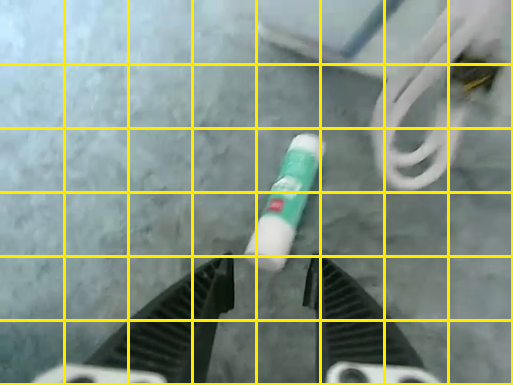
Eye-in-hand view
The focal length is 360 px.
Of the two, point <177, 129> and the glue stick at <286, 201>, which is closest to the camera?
Should be the glue stick at <286, 201>.
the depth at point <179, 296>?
That's 102 millimetres.
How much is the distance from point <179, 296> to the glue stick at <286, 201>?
Looks like 96 millimetres.
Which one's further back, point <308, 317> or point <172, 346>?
point <308, 317>
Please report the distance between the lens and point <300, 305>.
Roughly 179 millimetres.
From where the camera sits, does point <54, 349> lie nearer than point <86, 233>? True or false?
True
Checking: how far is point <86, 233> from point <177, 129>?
78 millimetres
